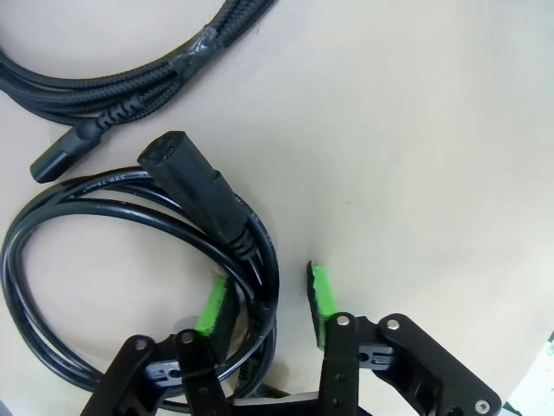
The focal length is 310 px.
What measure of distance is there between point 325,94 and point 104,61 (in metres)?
0.095

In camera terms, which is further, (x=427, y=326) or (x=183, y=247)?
(x=427, y=326)

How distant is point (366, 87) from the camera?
0.410 ft

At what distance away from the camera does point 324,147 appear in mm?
133

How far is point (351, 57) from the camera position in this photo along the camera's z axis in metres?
0.120

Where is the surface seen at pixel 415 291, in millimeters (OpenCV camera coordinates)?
(82, 47, 173)

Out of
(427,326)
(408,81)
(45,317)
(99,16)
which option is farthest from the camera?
(427,326)

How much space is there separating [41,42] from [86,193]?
7.5 cm

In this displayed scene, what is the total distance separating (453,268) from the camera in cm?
17.1

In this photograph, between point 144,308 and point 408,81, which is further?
point 144,308

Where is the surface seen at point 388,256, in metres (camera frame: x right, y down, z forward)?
(0.058, 0.024, 0.160)

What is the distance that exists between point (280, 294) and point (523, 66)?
0.632 feet

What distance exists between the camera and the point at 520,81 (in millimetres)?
131

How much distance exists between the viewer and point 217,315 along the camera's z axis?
0.119m

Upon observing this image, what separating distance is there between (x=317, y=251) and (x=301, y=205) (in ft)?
0.085

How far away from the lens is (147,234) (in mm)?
137

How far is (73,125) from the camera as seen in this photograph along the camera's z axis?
0.111 metres
